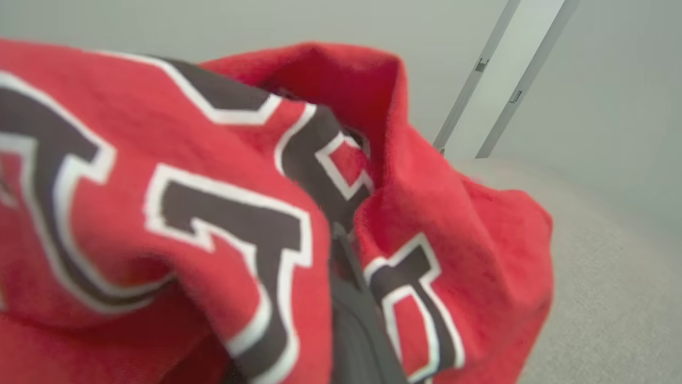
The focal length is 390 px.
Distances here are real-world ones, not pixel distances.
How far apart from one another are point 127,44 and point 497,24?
0.936m

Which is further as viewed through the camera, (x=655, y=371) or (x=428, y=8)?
(x=428, y=8)

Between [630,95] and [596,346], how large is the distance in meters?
0.793

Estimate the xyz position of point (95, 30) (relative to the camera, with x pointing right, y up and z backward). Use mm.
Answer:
(-293, 192, -439)

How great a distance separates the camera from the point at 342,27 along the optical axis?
703 millimetres

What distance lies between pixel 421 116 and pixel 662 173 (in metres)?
0.532

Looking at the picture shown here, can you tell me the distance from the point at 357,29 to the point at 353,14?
3.4 cm

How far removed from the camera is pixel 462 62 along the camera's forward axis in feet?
3.432

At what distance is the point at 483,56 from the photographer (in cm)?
110.0

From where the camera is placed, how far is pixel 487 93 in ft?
3.795

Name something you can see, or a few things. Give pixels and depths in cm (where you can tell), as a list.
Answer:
- seat [641,372]: 23.9 cm
- jersey [131,191]

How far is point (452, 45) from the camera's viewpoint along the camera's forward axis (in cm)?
97.0

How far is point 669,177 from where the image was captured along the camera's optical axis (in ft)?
2.526

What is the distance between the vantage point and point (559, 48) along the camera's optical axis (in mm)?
930

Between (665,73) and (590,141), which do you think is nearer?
(665,73)

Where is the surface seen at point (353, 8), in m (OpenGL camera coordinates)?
(0.019, 0.324, -0.695)

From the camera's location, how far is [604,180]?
0.859 meters
